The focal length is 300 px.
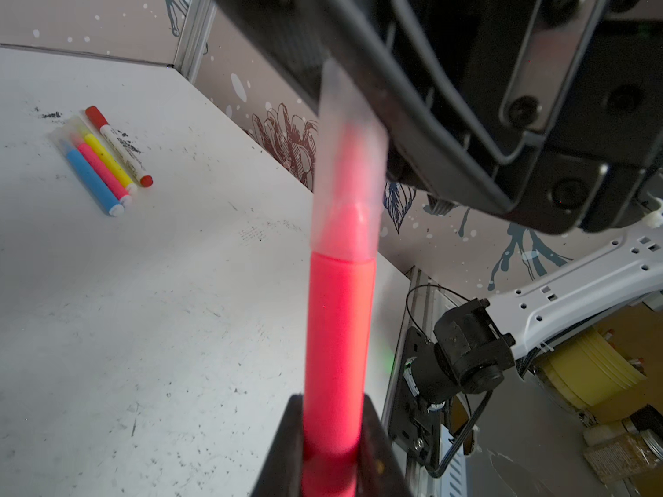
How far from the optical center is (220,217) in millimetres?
440

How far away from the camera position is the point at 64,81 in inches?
16.91

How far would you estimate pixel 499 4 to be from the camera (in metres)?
0.07

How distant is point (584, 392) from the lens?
2.021 feet

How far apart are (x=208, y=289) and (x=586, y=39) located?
14.23 inches

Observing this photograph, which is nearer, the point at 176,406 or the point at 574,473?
the point at 176,406

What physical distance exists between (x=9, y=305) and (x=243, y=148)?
445 millimetres

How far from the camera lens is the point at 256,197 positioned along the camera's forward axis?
1.729 feet

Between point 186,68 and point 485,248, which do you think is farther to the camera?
point 186,68

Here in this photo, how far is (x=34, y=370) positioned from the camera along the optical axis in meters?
0.22

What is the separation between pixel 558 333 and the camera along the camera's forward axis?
0.37 metres

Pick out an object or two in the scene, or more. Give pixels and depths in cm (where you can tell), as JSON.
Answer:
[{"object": "table", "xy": [44, 321], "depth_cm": 24.2}, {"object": "pink-red pen", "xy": [338, 327]}, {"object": "translucent cap", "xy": [347, 171]}]

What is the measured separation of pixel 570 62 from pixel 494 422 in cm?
56.2

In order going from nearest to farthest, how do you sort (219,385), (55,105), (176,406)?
(176,406) → (219,385) → (55,105)

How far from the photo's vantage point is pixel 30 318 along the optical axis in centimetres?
23.8

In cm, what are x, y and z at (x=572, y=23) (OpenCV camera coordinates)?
(5.4, -4.8, 6.6)

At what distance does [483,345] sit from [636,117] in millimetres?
318

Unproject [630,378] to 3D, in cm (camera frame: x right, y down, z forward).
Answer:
(56.0, 22.7, 57.5)
